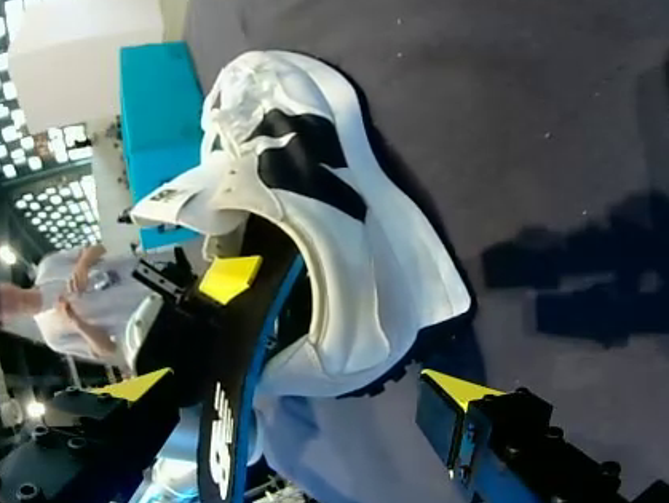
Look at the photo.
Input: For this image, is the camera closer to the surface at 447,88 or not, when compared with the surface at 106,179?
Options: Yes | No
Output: Yes
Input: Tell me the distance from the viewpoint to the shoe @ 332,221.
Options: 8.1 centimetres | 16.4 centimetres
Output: 16.4 centimetres
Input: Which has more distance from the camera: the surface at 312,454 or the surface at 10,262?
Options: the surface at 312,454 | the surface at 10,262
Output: the surface at 10,262
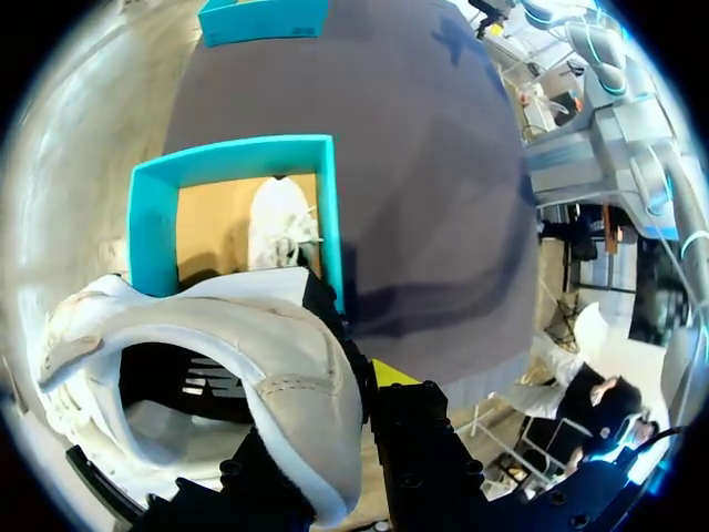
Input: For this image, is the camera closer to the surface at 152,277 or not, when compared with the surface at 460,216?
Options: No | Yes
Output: Yes
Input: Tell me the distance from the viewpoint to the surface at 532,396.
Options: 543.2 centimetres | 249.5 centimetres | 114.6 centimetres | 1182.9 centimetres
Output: 114.6 centimetres
